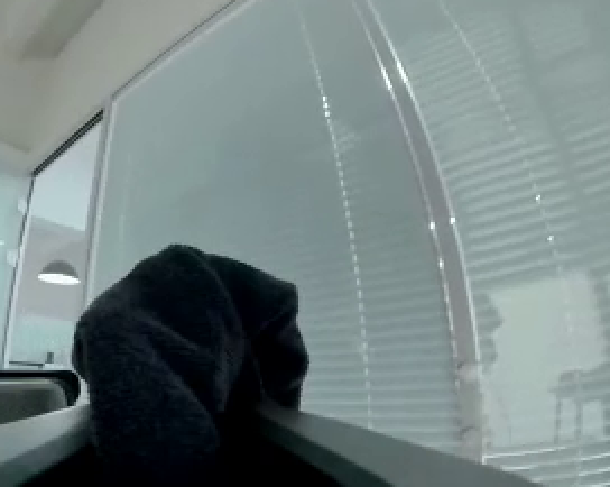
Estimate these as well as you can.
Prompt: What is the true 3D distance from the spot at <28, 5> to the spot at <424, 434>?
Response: 290.8 centimetres

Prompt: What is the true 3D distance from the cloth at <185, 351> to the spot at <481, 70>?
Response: 75.1 centimetres

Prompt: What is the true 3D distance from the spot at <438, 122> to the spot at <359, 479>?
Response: 68.1 centimetres

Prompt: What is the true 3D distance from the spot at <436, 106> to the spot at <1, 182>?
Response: 218.4 centimetres

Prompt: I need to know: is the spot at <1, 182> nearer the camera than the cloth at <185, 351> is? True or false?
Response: false

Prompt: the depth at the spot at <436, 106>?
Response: 65.2 centimetres

